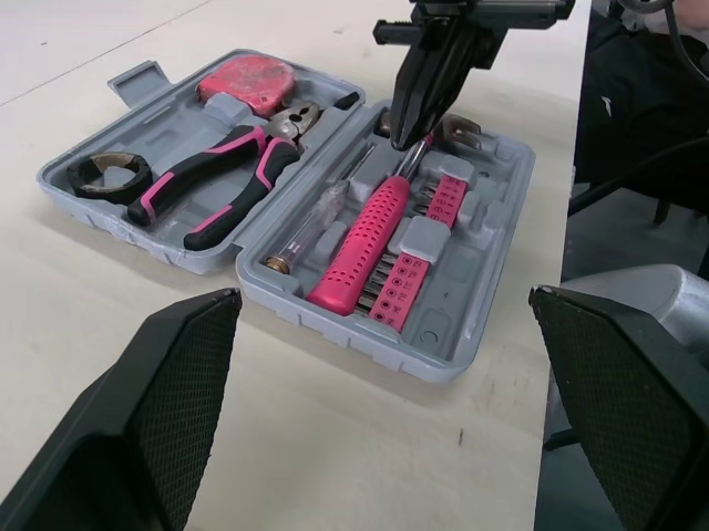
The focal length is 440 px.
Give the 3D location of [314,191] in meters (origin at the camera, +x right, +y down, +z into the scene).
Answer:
(-0.024, -0.044, 0.255)

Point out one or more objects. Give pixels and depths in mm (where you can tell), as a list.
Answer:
- clear-bodied tester screwdriver (315, 216)
- pink dimpled tool handle (361, 243): 227 mm
- round pink tape measure (244, 81): 318 mm
- black tape roll (106, 177): 247 mm

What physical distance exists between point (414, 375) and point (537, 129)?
0.26 m

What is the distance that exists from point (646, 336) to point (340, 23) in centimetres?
48.4

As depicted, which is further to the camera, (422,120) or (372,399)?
(422,120)

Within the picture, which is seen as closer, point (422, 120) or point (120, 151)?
point (422, 120)

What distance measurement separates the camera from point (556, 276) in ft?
0.84

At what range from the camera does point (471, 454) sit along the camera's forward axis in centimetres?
18.3

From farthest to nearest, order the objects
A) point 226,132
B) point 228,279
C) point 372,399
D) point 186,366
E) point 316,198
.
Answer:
point 226,132 > point 316,198 > point 228,279 > point 372,399 > point 186,366

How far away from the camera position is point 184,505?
7.2 centimetres

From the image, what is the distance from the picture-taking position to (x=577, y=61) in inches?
18.06

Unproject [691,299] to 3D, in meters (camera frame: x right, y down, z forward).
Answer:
(0.248, 0.023, 0.318)

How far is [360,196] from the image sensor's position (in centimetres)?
26.3

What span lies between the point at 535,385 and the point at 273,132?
21.8cm

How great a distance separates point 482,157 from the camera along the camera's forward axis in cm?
31.0

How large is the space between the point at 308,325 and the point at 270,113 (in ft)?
0.59

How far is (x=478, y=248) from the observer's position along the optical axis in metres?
0.25

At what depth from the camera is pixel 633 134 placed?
0.84 metres
